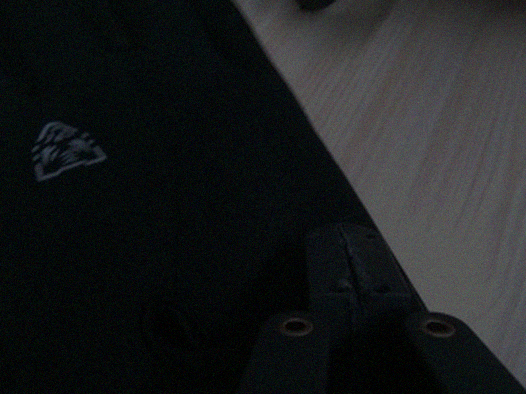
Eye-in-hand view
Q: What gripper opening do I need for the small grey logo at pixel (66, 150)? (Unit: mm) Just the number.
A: 15
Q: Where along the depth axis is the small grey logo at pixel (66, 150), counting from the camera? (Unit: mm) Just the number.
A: 108
